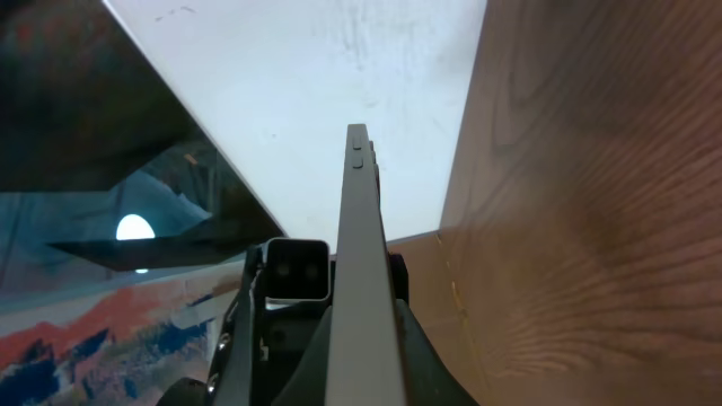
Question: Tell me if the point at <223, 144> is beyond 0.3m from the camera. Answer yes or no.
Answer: yes

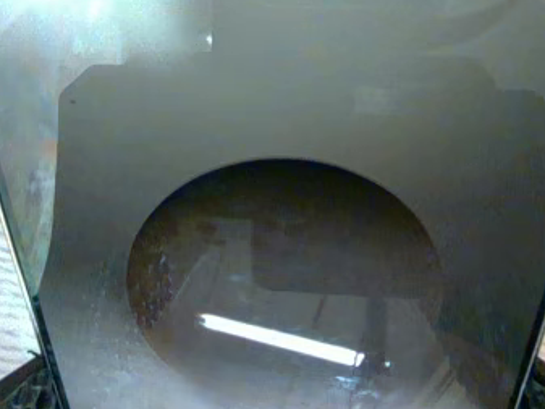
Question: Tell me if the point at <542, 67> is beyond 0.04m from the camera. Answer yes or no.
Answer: yes

